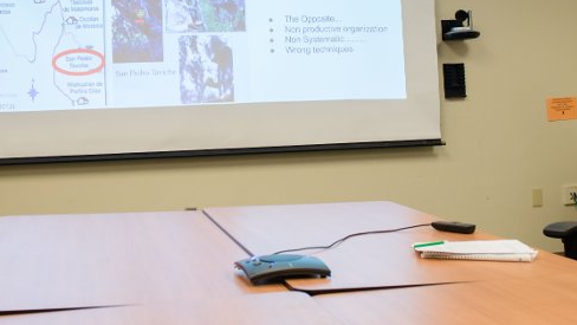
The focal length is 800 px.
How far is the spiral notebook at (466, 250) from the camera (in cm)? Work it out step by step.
Endpoints: (413, 250), (537, 250)
Actual span ≈ 29.8 cm
Span in the image = 537 - 413 = 124 px
Depth = focal length × actual span / span in the image = 800 × 29.8 / 124 = 192.3 cm
